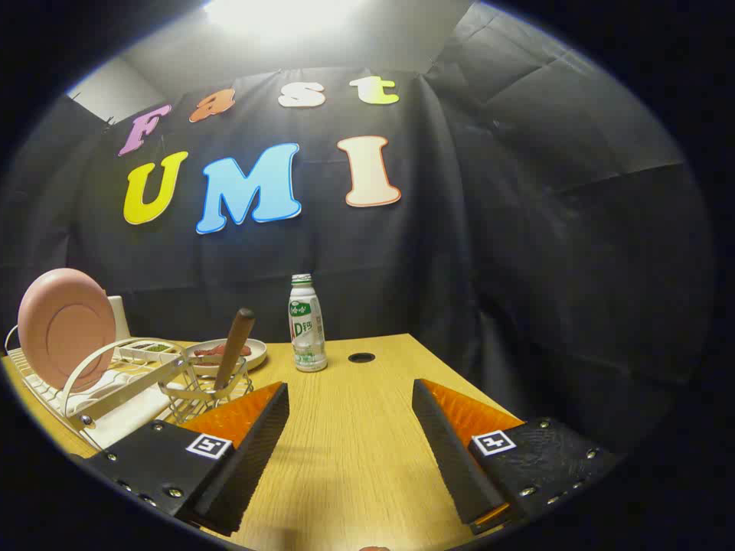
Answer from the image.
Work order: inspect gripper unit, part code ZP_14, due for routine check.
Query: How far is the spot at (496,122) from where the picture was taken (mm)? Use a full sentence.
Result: The estimated depth of the spot at (496,122) from the camera is 556 mm.
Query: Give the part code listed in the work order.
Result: The part code is ZP_14.
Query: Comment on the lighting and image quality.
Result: The scene is lit by a bright, overexposed ceiling light, with strong fisheye distortion and dark corners.
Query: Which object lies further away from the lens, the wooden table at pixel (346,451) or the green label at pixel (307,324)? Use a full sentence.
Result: Comparing how far the wooden table at pixel (346,451) and the green label at pixel (307,324) are from the camera, the farther is the green label.
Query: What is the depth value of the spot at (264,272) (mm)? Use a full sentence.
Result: In this image, the depth of the spot at (264,272) is roughly 651 mm.
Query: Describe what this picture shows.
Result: A fisheye view past two black and orange gripper fingers shows a wooden table with a white and green bottle, a dish rack holding a pink plate, and a dish behind it, in front of black sheeting with colourful letters reading "Fast UMI".
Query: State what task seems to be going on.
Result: Possibly handling tableware or the bottle; unclear.
